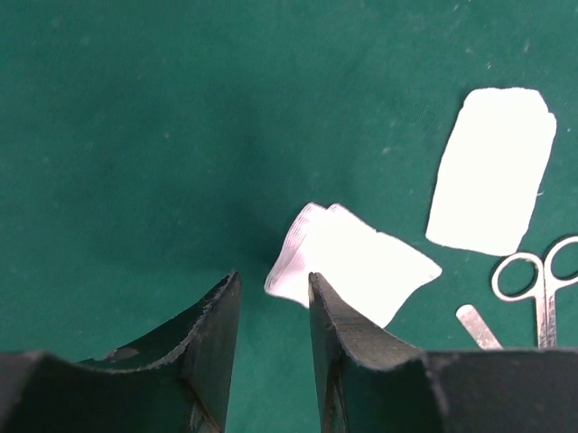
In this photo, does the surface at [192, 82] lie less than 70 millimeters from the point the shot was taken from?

No.

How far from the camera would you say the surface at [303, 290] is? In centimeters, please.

About 16.8 centimeters.

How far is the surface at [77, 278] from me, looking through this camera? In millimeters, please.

About 155 millimeters.

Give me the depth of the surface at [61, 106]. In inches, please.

About 5.0 inches.

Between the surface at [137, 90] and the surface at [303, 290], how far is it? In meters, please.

About 0.110 meters.

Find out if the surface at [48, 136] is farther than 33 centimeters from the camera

No.

